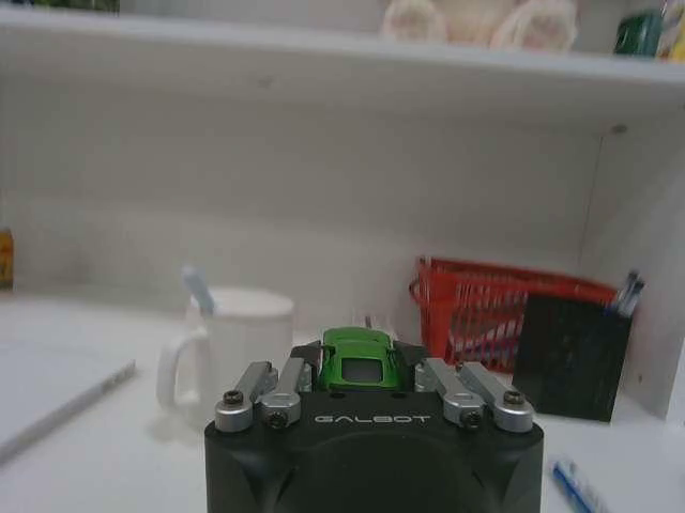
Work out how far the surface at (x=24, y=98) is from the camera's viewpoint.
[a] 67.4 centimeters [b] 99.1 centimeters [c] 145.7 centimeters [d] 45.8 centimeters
[a]
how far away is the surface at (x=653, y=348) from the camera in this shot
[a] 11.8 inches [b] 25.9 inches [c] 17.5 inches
[c]
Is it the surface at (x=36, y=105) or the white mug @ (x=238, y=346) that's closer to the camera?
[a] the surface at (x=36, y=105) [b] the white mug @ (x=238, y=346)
[b]
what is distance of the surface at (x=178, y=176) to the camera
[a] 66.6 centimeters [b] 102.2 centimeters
[a]
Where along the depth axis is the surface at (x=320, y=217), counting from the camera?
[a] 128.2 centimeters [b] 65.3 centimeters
[b]
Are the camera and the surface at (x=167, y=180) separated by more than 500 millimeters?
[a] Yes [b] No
[a]
